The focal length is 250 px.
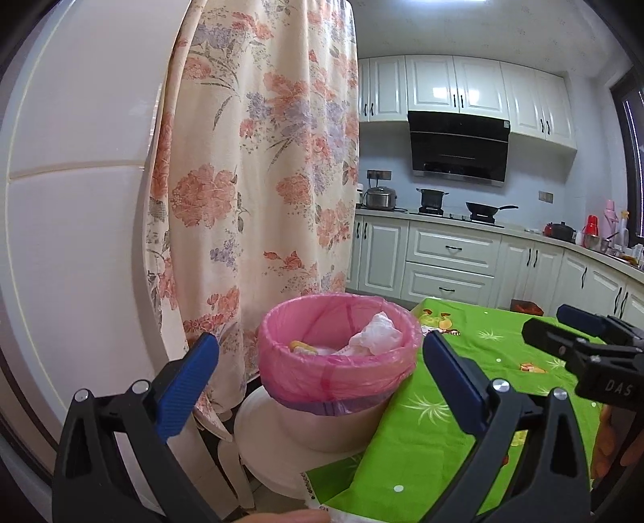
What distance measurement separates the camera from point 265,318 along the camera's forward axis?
1.223 feet

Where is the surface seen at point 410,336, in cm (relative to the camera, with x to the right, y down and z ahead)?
(13.0, 10.4, 33.4)

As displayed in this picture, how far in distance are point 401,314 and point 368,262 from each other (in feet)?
5.436

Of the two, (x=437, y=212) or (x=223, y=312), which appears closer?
(x=223, y=312)

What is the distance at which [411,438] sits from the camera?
0.233m

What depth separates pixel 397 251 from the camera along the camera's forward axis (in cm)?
189.3

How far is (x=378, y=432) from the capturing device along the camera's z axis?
0.835ft

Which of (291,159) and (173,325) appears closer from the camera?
(173,325)

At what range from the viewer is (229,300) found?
38.8cm

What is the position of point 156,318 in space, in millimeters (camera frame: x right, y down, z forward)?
(-206, 67, 258)

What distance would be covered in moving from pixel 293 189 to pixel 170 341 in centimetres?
37.3

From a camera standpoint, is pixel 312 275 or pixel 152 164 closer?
pixel 152 164

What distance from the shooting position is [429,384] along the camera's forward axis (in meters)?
0.329

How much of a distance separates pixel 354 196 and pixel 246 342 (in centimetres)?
57.1

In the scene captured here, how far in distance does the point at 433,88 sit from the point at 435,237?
1341 millimetres

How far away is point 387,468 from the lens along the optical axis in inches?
7.71

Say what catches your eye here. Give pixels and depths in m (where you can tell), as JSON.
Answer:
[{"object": "yellow scrap", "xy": [300, 346], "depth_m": 0.414}, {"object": "pink liner", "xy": [338, 362], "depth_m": 0.263}, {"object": "white tiled wall", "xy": [69, 201]}, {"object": "green table", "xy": [443, 410]}, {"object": "white stool", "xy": [274, 443], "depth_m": 0.346}, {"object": "floral curtain", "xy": [258, 181], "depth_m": 0.453}]

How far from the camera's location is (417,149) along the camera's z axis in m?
1.940
